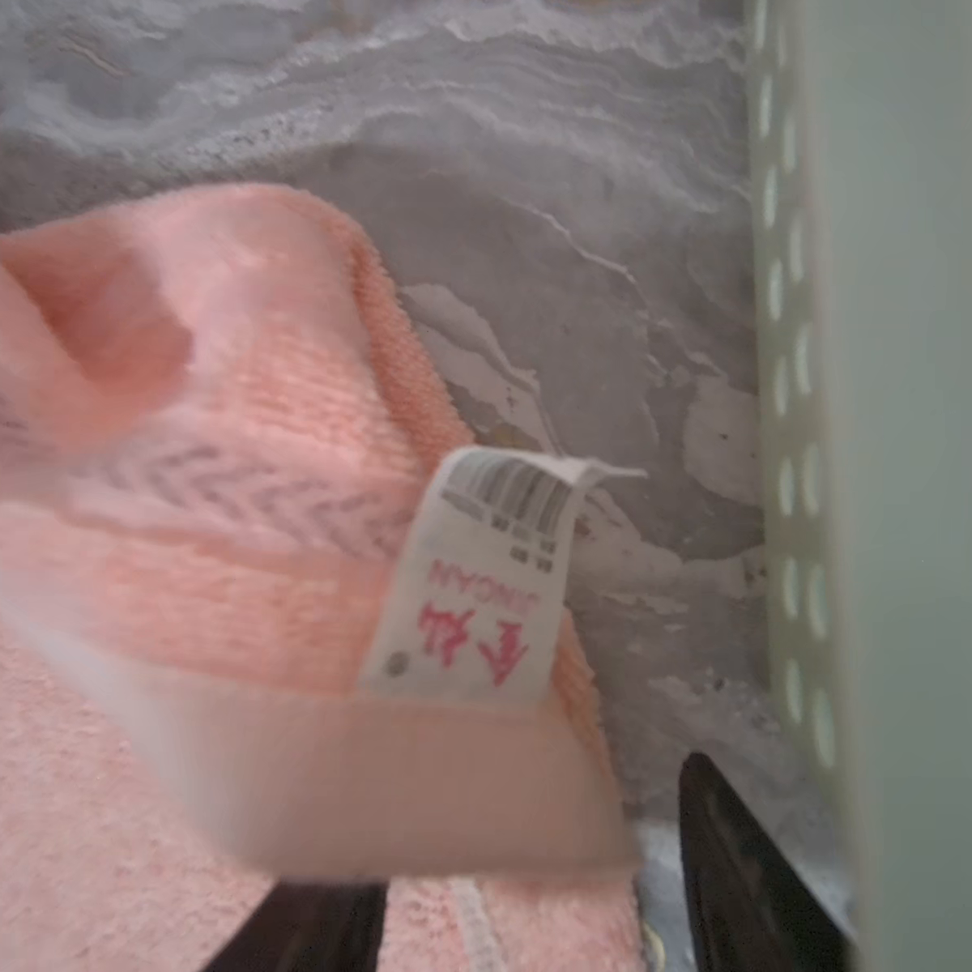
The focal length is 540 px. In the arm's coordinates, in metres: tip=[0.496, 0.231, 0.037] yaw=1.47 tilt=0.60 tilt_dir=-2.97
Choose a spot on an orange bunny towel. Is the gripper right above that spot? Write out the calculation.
Orange bunny towel: pixel (19, 382)
Spot straight below the gripper: (531, 787)
Gap right in the image: about -0.076 m
Gap up in the image: about 0.063 m
Image right, in the arm's axes = (cos(yaw), sin(yaw)) = (cos(1.47), sin(1.47)) = (0.101, 0.995)
Image up, in the arm's axes = (-sin(yaw), cos(yaw)) = (-0.995, 0.101)
Move = gap right * image right + gap up * image up = -0.076 * (0.101, 0.995) + 0.063 * (-0.995, 0.101) = (-0.070, -0.069) m
New position = tip + move = (0.496, 0.231) + (-0.070, -0.069) = (0.426, 0.162) m
Length of the move = sqrt((-0.070)^2 + (-0.069)^2) = 0.098 m
Lined up (within 0.02 m)? 0.098 >= 0.02, so no
